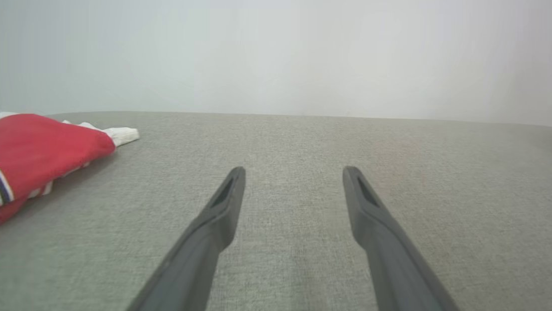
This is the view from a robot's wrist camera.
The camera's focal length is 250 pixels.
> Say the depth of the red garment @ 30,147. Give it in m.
approximately 0.189 meters
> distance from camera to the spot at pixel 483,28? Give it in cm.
approximately 46.9 centimeters
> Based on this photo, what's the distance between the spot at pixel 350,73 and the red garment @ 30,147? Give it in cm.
approximately 49.8 centimeters
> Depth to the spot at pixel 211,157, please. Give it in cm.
approximately 24.8 centimeters
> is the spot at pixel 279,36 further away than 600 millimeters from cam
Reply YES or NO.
NO
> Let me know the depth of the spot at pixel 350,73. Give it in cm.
approximately 50.4 centimeters
